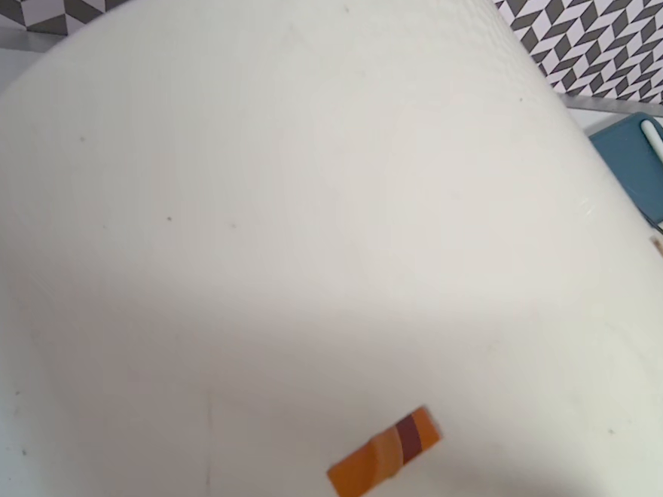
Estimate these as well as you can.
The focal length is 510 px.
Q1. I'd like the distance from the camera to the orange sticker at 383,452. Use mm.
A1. Looking through the camera, the orange sticker at 383,452 is about 96 mm away.

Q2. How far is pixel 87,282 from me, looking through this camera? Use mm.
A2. Looking through the camera, pixel 87,282 is about 114 mm away.

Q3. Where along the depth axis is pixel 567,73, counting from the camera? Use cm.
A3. Seen from the camera, pixel 567,73 lies at a depth of 58.6 cm.

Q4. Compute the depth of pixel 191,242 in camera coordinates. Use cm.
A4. Pixel 191,242 lies at roughly 10.9 cm from the camera.

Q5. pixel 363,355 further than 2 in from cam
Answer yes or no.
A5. Yes

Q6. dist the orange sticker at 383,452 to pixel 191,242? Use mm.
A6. The actual distance between the orange sticker at 383,452 and pixel 191,242 is close to 56 mm.

